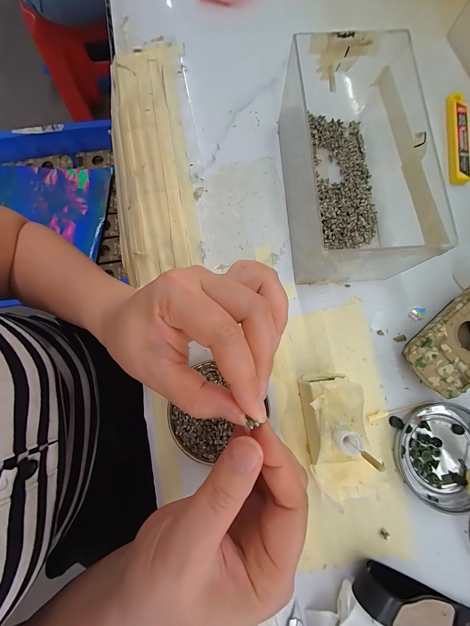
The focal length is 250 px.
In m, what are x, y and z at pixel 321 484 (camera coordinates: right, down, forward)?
(0.058, 0.114, 0.163)

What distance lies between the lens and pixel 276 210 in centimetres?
24.3

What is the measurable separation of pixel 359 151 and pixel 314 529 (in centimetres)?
33.9

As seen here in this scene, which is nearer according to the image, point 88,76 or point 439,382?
point 439,382

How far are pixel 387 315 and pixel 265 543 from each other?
197 mm

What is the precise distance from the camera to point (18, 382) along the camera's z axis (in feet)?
0.562

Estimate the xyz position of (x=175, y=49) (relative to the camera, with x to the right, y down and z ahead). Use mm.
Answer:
(-65, -287, 276)

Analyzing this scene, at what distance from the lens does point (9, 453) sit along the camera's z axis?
0.161m

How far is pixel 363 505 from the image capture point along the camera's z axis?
0.192 meters

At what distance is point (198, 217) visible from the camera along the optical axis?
0.240m

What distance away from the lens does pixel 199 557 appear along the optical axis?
10.4 cm

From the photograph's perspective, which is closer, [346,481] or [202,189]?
[346,481]

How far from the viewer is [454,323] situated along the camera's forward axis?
20.0 cm

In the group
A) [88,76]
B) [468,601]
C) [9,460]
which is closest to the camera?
[9,460]

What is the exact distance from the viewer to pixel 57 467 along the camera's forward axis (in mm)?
193

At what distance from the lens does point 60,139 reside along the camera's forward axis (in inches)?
20.91

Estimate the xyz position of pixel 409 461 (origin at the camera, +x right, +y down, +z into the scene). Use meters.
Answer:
(0.142, 0.120, 0.200)

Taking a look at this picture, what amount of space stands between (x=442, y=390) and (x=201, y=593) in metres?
0.207

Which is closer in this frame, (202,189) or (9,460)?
(9,460)

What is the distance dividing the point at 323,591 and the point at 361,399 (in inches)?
5.78

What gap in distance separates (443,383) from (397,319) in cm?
6.1

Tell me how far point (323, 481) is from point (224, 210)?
0.776 feet

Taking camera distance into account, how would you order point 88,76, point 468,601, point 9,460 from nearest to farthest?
1. point 9,460
2. point 468,601
3. point 88,76
